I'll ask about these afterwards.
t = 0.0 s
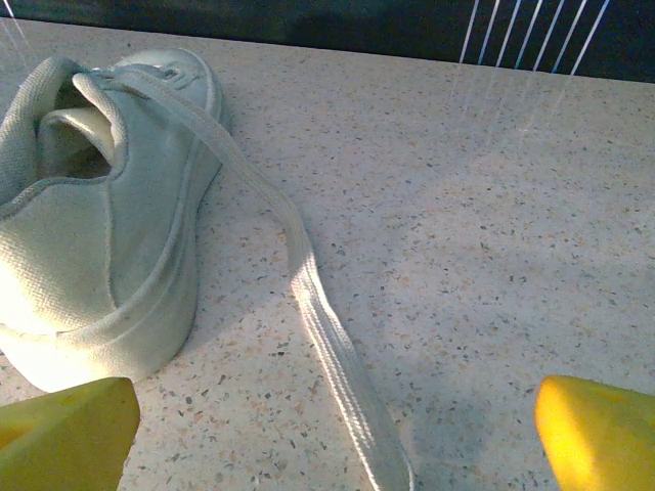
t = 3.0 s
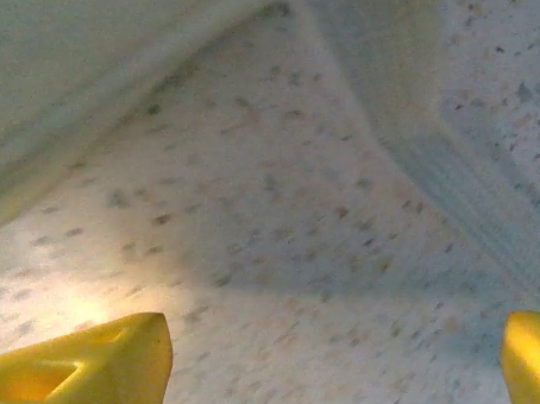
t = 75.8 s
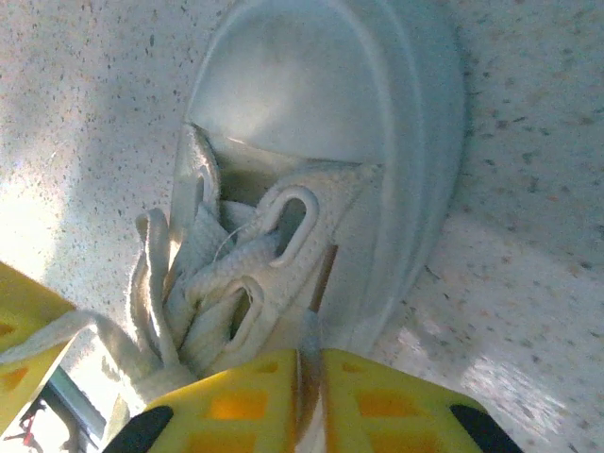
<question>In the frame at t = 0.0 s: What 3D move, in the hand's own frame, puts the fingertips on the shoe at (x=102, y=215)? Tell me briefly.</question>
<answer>8.2 cm to the left, 2.1 cm up and 6.4 cm forward.</answer>
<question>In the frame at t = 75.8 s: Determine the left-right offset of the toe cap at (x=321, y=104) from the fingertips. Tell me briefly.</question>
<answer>0.3 cm to the right, roughly.</answer>
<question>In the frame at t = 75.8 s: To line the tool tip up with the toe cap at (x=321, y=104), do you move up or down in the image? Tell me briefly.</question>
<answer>Go up to aim at the toe cap at (x=321, y=104).</answer>
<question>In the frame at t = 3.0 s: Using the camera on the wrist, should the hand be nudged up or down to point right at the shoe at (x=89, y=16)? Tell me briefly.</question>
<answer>Move the hand up.</answer>
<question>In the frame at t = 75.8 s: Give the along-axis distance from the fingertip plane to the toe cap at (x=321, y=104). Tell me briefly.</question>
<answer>Roughly 2.4 cm ahead of the tips.</answer>
